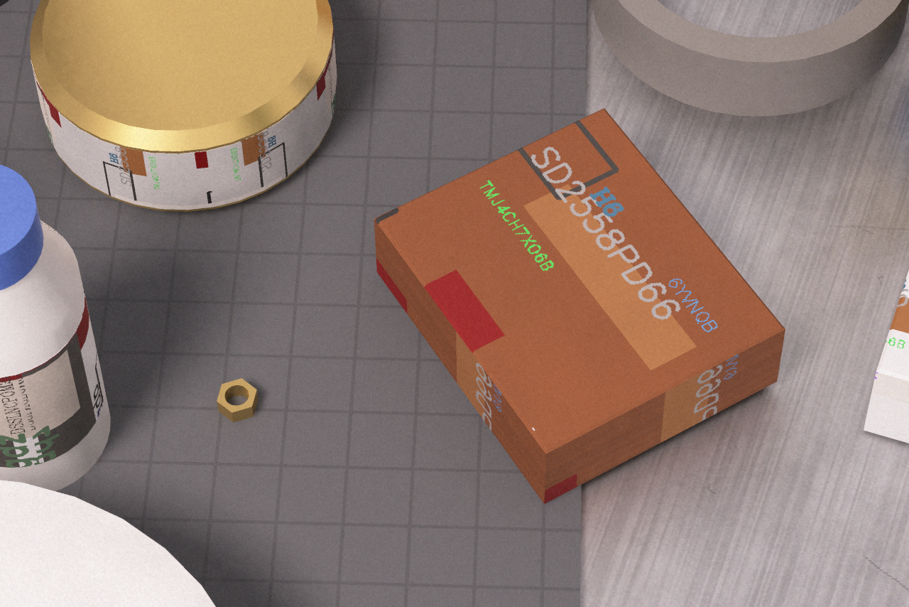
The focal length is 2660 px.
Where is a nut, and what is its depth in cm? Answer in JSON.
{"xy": [234, 391], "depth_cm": 71.1}
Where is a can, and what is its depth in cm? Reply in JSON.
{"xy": [184, 94], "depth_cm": 72.8}
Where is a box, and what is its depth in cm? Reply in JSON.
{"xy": [577, 303], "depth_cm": 69.7}
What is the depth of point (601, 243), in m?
0.708
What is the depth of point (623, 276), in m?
0.702
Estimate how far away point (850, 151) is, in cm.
76.2
